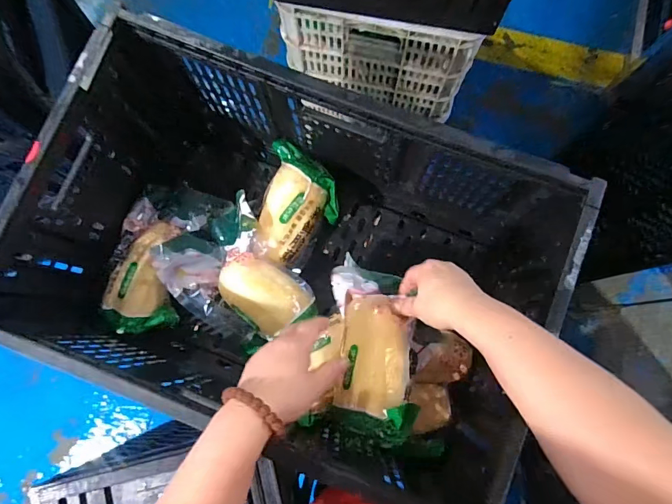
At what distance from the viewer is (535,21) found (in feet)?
6.326

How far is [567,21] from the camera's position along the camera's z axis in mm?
1825

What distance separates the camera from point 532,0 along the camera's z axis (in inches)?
75.30

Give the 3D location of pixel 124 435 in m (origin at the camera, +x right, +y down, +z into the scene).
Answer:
(-0.636, 0.553, 1.234)

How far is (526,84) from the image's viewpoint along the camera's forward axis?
137.9 cm

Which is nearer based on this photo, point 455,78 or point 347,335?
point 347,335

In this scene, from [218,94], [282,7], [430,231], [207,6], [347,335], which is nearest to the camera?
[347,335]

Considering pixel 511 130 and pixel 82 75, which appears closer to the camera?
pixel 82 75

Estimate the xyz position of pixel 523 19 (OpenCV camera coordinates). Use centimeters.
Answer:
(84.7, -104.3, 196.2)

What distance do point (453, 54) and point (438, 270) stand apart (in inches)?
22.95

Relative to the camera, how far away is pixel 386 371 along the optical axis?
0.489 meters

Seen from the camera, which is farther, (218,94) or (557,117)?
(557,117)

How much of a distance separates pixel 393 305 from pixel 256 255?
21.4cm

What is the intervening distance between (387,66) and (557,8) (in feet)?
4.504

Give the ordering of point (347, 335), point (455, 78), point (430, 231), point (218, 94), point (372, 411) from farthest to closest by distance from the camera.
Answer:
1. point (455, 78)
2. point (430, 231)
3. point (218, 94)
4. point (347, 335)
5. point (372, 411)

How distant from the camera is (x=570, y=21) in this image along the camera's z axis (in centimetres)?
181.3

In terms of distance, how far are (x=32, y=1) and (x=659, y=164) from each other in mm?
1579

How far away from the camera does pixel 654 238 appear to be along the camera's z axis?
48.39 inches

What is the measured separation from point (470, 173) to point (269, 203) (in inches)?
11.01

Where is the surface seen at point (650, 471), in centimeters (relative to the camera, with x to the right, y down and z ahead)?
(20.9, 14.6, 27.1)

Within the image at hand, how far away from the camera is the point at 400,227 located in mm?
684

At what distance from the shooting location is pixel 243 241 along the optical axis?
1.940ft

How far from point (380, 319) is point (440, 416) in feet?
0.559
